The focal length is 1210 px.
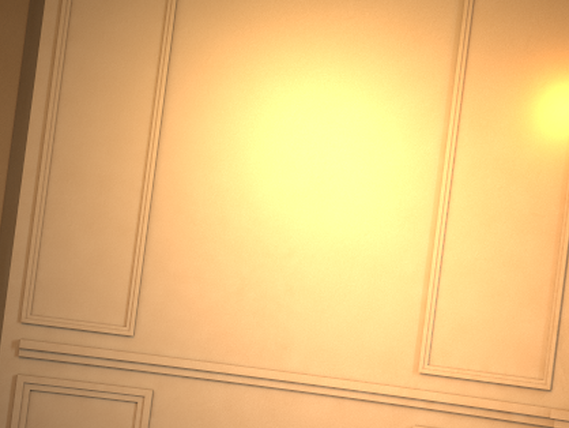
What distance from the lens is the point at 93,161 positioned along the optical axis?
6432mm

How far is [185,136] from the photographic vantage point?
6460mm

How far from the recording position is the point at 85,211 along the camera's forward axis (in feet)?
21.0

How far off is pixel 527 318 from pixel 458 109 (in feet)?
3.68

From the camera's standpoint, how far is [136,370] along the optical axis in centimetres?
634

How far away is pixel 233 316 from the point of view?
6.33 m

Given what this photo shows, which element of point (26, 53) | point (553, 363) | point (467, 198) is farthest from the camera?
point (26, 53)

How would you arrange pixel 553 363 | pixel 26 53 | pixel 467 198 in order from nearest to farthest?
pixel 553 363, pixel 467 198, pixel 26 53

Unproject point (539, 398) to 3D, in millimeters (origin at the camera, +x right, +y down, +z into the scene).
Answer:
(1220, 879, 5651)

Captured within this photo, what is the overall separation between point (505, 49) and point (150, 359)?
240 centimetres

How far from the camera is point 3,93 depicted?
22.6 ft

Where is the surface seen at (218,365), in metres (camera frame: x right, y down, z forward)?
(-0.34, 0.79, 6.26)

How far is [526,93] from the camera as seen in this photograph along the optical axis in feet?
19.5

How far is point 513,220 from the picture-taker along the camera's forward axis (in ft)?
19.3

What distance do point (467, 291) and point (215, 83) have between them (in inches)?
68.0

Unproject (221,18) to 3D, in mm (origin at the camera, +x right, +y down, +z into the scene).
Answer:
(-321, -1013, 6519)

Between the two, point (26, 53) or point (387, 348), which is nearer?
point (387, 348)

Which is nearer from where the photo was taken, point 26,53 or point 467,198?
point 467,198

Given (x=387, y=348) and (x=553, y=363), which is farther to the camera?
(x=387, y=348)

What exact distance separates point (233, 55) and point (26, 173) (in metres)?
1.23

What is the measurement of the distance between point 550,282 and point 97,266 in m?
2.34

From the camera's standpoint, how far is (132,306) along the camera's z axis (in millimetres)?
6356

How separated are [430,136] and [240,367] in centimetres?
153
